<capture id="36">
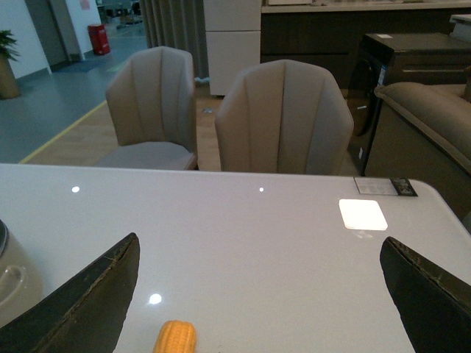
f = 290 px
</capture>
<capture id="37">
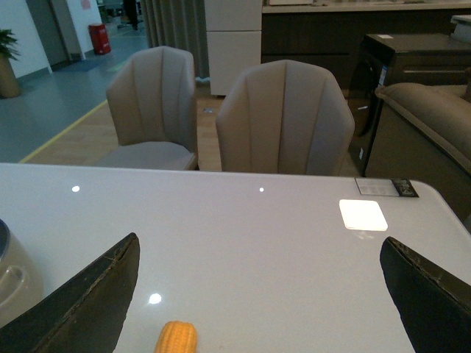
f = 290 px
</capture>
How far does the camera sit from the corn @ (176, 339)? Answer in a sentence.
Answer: The corn @ (176, 339) appears at a camera distance of 37 centimetres.
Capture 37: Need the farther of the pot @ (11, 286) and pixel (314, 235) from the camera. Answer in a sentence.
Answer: Of the pot @ (11, 286) and pixel (314, 235), the one sitting further away is pixel (314, 235).
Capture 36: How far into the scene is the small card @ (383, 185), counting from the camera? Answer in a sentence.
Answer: The small card @ (383, 185) sits 75 centimetres from the camera.
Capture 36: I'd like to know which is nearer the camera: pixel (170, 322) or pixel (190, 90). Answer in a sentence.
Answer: Of pixel (170, 322) and pixel (190, 90), nearest the camera position is pixel (170, 322).
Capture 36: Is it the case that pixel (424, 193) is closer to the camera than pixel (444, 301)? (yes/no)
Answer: No
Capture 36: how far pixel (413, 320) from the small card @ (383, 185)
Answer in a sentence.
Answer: In the real scene, pixel (413, 320) and the small card @ (383, 185) are separated by 75 centimetres, point to point.
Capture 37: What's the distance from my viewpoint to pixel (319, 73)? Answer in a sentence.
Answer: Along the camera's viewing axis, pixel (319, 73) is 96 centimetres out.
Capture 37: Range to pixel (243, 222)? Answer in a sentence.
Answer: Looking through the camera, pixel (243, 222) is about 64 centimetres away.
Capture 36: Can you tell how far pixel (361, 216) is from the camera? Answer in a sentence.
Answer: The picture puts pixel (361, 216) at a depth of 65 centimetres.
